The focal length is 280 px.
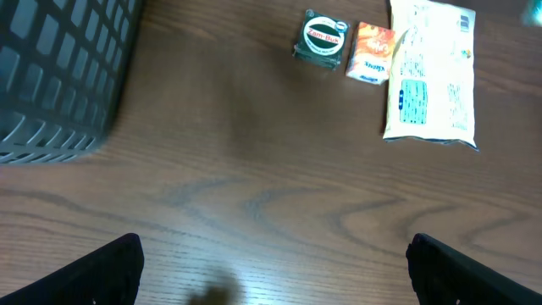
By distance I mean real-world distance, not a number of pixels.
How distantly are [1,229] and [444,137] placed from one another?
1.786 feet

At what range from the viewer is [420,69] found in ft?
1.19

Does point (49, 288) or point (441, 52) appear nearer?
point (49, 288)

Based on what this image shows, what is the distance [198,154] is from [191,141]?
0.02m

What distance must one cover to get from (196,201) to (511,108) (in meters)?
0.48

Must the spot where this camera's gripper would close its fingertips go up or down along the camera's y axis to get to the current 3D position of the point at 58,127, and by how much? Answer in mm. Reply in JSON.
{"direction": "up", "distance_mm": 54}

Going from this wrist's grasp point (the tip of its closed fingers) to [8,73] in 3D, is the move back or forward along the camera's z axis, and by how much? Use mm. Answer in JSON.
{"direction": "forward", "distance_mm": 66}

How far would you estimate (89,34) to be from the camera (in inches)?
9.19

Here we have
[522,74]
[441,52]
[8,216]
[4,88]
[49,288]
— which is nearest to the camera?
[49,288]

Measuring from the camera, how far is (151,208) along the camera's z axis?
1.093ft

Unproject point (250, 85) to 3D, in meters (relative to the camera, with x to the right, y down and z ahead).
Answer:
(-0.031, -0.090, 0.368)

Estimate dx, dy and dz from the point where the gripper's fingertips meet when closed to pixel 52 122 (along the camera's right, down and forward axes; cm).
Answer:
(-16.9, -5.8, 11.5)

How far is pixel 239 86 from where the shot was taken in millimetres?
366

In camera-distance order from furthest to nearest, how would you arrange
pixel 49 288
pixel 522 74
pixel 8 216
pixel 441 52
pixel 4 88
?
pixel 522 74, pixel 441 52, pixel 8 216, pixel 4 88, pixel 49 288

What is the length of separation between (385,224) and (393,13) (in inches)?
11.58

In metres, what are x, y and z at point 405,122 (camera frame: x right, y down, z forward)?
(0.170, -0.040, 0.353)

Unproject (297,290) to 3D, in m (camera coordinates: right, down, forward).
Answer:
(0.030, 0.170, 0.340)

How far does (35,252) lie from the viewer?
1.024 feet

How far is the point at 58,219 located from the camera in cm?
32.0

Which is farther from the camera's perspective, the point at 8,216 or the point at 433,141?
the point at 433,141

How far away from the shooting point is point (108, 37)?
0.880 ft

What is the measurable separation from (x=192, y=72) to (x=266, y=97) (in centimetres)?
10.2

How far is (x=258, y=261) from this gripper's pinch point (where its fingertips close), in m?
0.27

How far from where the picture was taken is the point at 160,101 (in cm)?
35.1

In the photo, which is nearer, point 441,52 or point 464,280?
point 464,280

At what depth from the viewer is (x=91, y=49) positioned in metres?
0.24

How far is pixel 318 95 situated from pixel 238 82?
0.362 feet
